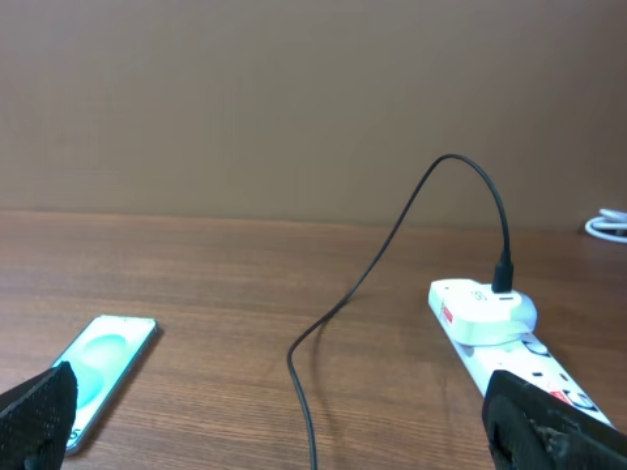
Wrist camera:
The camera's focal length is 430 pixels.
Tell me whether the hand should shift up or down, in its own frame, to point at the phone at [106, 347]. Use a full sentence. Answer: In the gripper's frame, the vertical direction toward the phone at [106, 347] is down.
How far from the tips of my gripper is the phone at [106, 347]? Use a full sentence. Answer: The gap between the jaw tips and the phone is about 33.1 centimeters.
